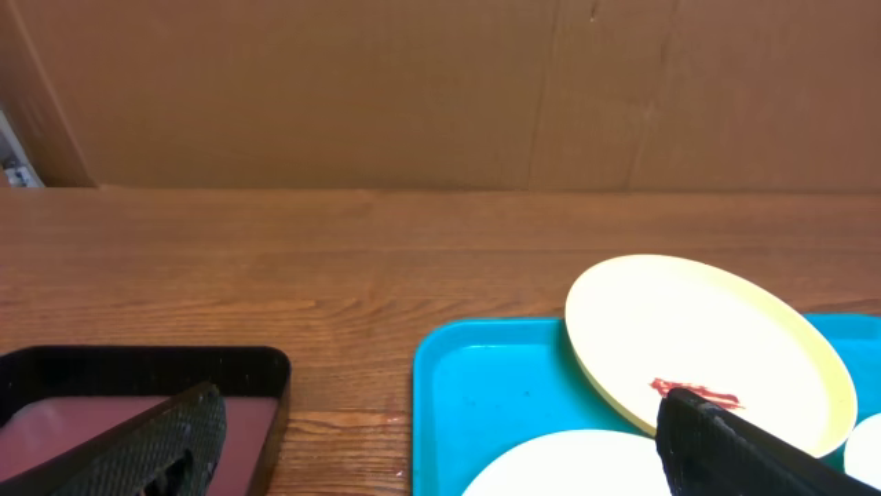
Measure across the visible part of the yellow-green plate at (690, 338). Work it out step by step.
Real size ≈ 18.3 cm
Opposite edges: (568, 333), (846, 370)
Apparent size = √((846 - 568)² + (370 - 333)²) = 280 px
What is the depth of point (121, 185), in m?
0.62
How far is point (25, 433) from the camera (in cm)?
27.1
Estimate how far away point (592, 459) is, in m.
0.26
